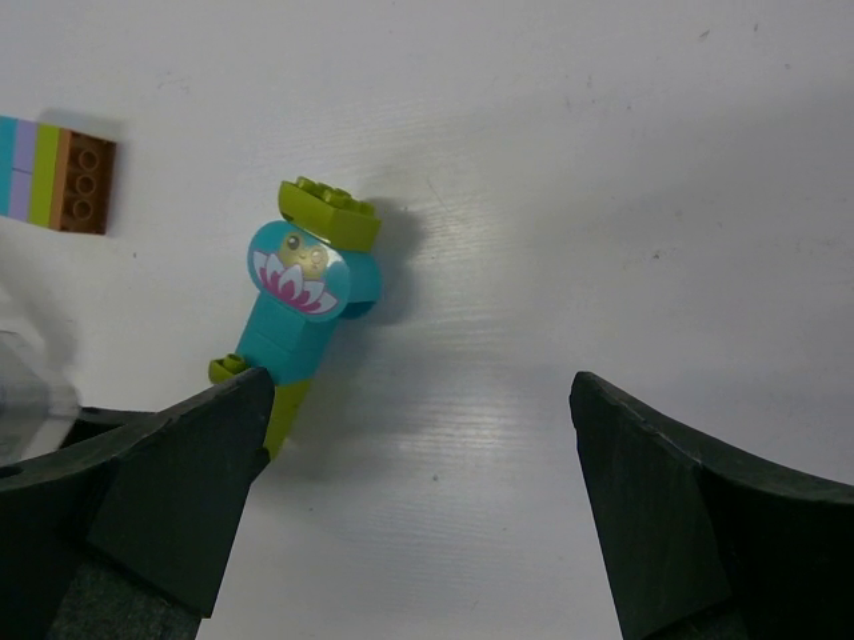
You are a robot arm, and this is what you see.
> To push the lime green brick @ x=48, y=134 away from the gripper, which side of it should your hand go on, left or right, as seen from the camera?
Right
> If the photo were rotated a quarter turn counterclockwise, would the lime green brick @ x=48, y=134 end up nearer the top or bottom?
Bottom
